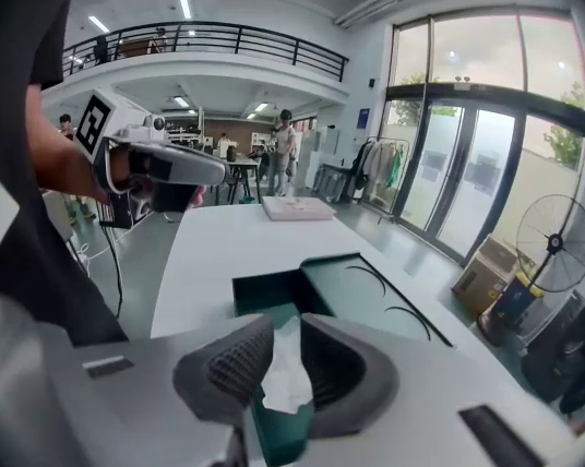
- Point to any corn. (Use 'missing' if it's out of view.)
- missing
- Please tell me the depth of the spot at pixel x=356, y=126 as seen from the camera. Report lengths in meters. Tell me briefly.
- 3.3m.
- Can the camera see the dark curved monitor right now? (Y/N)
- N
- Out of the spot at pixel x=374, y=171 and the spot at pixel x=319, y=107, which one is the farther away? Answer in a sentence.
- The more distant is the spot at pixel x=319, y=107.
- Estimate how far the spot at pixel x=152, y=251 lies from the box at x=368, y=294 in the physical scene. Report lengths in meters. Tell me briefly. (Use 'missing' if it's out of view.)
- About 2.0m.
